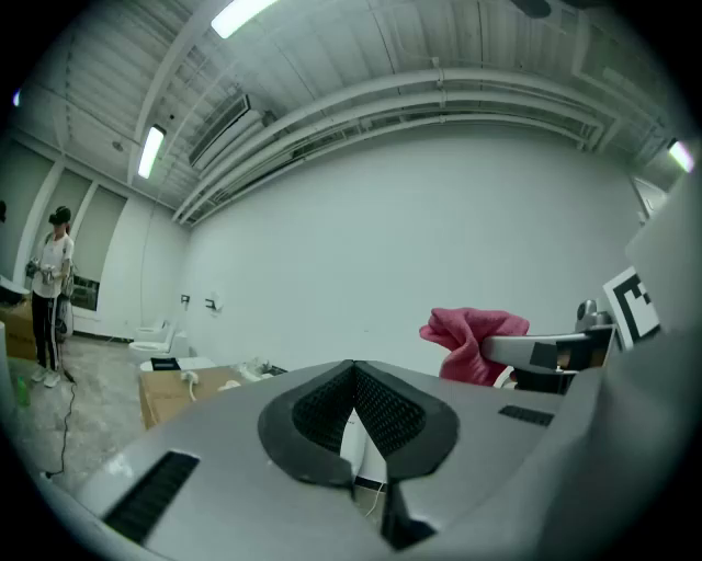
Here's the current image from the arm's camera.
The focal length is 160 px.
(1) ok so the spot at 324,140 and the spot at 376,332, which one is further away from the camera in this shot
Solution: spot at 324,140
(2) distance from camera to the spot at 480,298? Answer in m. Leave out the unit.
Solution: 0.693
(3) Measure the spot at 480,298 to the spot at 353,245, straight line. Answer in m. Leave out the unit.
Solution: 0.766
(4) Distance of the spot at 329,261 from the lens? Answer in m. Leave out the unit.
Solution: 1.059
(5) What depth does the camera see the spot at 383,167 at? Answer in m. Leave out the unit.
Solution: 1.089
